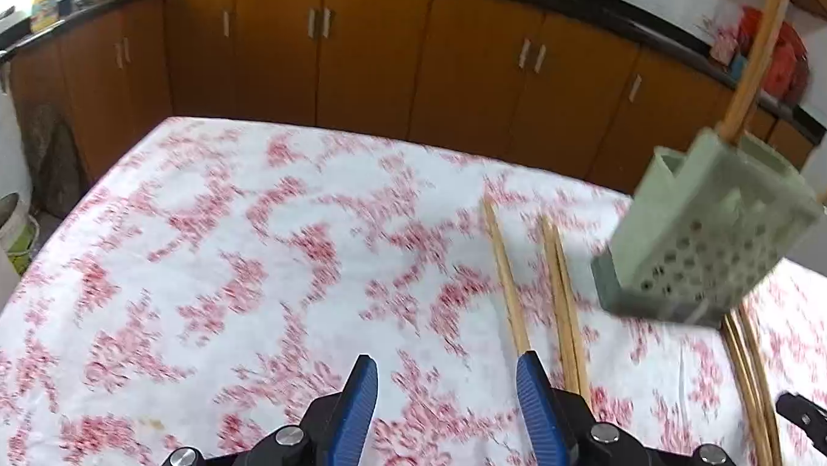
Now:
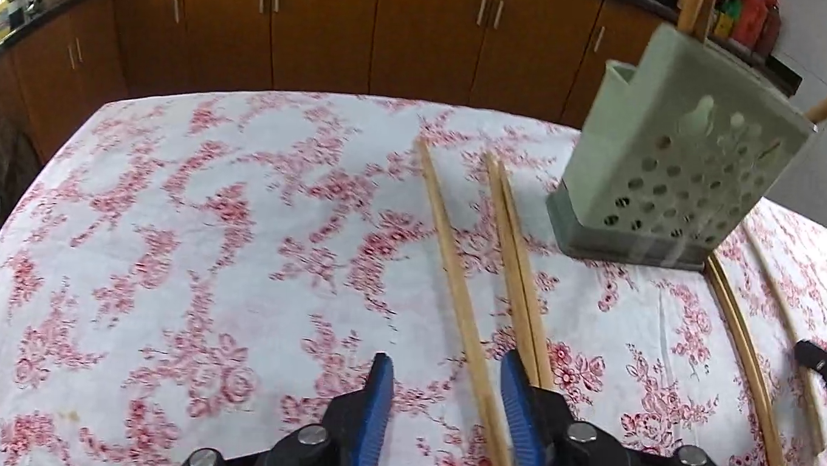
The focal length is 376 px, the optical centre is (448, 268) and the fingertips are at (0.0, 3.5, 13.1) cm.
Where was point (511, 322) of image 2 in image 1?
[561, 368]
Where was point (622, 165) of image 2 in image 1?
[661, 242]
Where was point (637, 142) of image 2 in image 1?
[675, 225]
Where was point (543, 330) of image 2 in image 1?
[587, 376]
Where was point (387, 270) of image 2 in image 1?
[462, 317]
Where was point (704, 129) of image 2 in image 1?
[730, 215]
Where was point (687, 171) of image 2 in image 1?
[713, 248]
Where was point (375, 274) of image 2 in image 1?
[452, 320]
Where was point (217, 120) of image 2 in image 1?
[294, 156]
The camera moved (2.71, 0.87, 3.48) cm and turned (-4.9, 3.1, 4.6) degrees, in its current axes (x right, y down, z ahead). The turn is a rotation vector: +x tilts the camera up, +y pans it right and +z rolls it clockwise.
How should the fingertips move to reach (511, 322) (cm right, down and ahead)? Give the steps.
In image 1: (561, 368)
Lens distortion: too large to triangulate
Estimated depth ≈ 17.6 cm
Right of the camera = (x - centre x) * depth / focal length = (511 - 448) * 17.6 / 376 = 2.9 cm
Down from the camera = (y - centre y) * depth / focal length = (322 - 268) * 17.6 / 376 = 2.5 cm
From the fingertips = (right, down, depth) - fingertips = (2.9, 2.5, 17.6) - (0.0, 3.5, 13.1) = (2.9, -1.0, 4.5) cm
If I closed now, would that point be between the fingertips? no
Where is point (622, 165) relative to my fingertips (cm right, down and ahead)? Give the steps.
In image 1: (661, 242)
Lens distortion: too large to triangulate
Estimated depth ≈ 16.4 cm
Right of the camera ≈ 8.5 cm
Down from the camera ≈ -5.0 cm
From the fingertips = (right, down, depth) - fingertips = (8.5, -5.0, 16.4) - (0.0, 3.5, 13.1) = (8.5, -8.5, 3.3) cm
If I closed now, would that point be between the fingertips? no
